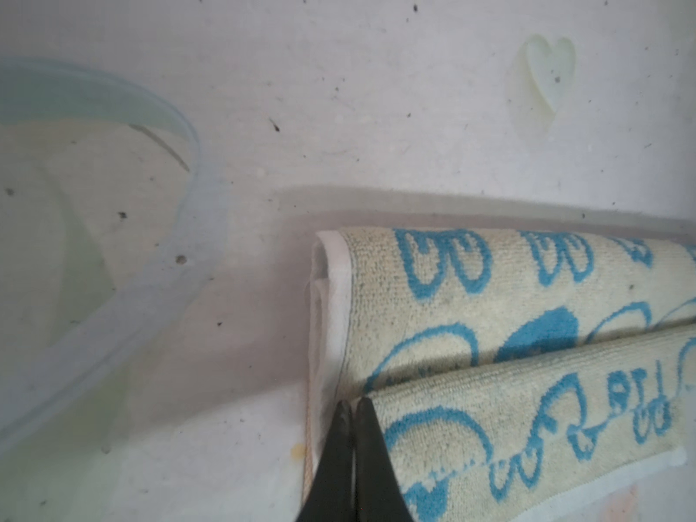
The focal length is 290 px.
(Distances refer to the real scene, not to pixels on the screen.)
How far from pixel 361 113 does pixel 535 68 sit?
3.69 inches

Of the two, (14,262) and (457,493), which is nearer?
(14,262)

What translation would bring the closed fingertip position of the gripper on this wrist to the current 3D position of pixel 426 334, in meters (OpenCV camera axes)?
(0.026, -0.024, 0.006)

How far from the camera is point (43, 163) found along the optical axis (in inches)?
3.19

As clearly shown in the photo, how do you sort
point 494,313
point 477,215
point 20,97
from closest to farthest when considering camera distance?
1. point 20,97
2. point 494,313
3. point 477,215

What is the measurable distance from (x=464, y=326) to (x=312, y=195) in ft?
0.232

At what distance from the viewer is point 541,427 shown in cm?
12.3

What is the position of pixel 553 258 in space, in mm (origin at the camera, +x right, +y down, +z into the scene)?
(85, -1, 119)

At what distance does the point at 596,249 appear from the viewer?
12.9cm

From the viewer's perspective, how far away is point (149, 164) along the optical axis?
0.089 m

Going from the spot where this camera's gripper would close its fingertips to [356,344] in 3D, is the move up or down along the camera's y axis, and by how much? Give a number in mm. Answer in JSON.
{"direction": "up", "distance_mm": 23}

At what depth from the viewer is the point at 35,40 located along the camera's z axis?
0.254 feet

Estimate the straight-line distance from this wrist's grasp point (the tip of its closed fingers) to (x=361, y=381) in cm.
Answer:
1.1

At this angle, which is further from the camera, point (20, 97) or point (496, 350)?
point (496, 350)

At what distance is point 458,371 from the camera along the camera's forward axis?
0.110 metres

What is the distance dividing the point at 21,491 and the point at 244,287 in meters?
0.080

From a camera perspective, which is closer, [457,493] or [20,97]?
[20,97]

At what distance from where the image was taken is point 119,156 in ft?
0.283

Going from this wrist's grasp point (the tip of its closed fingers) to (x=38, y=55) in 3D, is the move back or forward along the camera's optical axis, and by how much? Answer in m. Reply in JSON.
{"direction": "back", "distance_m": 0.018}

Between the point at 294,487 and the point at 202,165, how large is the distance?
0.115 metres

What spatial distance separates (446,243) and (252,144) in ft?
0.241

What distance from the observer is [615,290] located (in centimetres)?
13.5

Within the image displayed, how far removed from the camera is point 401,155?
115mm

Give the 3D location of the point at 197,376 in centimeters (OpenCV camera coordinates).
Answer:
(-5.0, 3.6, 10.0)

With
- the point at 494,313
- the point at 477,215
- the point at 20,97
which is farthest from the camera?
the point at 477,215

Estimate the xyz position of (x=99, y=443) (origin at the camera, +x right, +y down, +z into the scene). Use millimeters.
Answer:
(-75, 52, 93)

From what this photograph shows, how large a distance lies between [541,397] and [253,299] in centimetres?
12.1
